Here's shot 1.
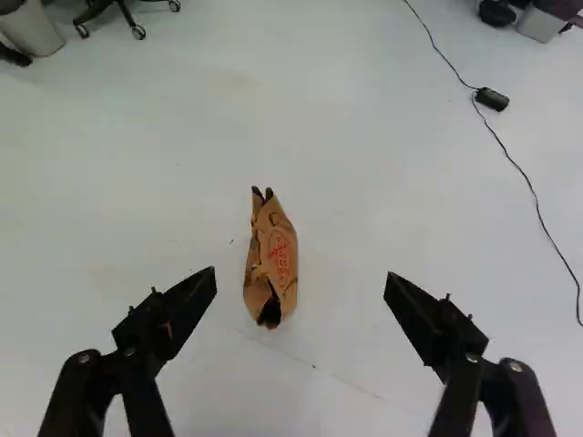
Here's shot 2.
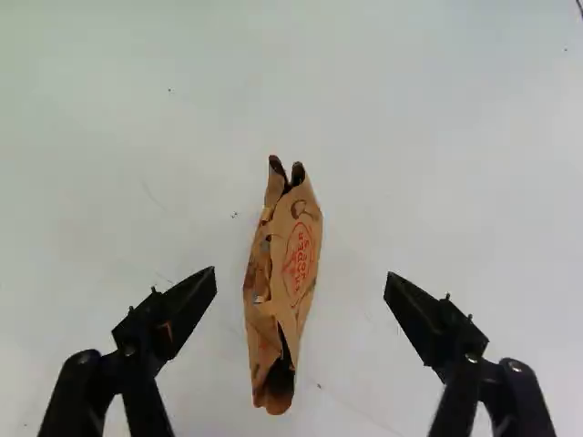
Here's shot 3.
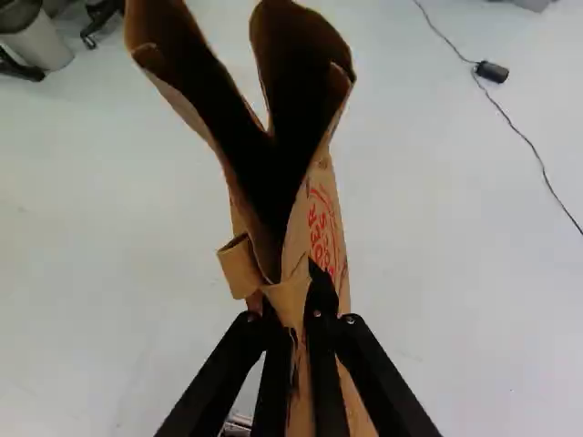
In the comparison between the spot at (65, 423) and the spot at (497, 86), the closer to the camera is the spot at (65, 423).
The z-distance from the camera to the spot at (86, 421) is 706mm.
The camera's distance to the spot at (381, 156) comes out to 1109mm.
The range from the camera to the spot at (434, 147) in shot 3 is 1125mm.
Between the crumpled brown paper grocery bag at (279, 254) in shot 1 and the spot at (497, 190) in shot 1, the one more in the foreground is the crumpled brown paper grocery bag at (279, 254) in shot 1.
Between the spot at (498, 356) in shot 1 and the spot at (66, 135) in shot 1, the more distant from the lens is the spot at (66, 135) in shot 1.
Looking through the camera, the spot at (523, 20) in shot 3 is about 1607mm away.
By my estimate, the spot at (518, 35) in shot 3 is 1513mm from the camera.
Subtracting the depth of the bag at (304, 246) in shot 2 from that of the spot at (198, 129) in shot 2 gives 209mm.
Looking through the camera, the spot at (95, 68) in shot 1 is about 1311mm away.
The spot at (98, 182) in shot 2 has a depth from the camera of 668mm.
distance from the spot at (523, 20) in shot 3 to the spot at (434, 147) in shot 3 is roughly 1745mm
